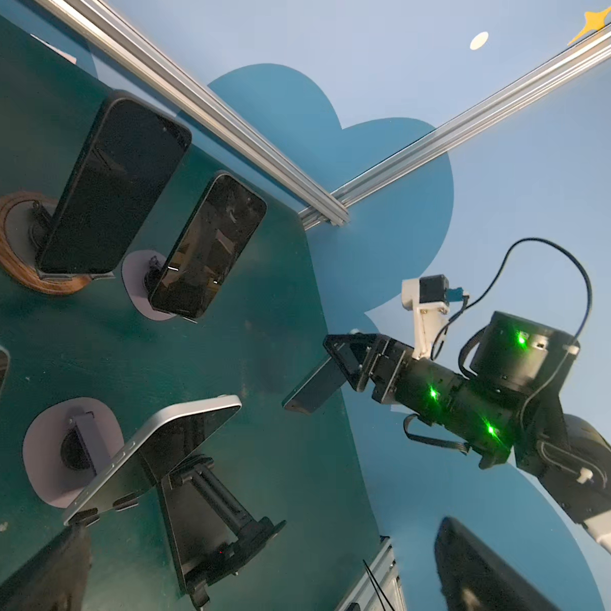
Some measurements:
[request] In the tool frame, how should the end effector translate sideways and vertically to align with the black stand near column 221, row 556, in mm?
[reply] 41 mm to the left; 265 mm down
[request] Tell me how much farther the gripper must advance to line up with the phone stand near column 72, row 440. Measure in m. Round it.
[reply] 0.17 m
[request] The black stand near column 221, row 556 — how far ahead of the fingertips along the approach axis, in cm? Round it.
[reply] 17 cm
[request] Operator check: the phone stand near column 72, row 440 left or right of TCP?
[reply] Left
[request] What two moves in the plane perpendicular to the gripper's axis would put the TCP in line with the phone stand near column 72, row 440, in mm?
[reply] 160 mm to the left; 115 mm down
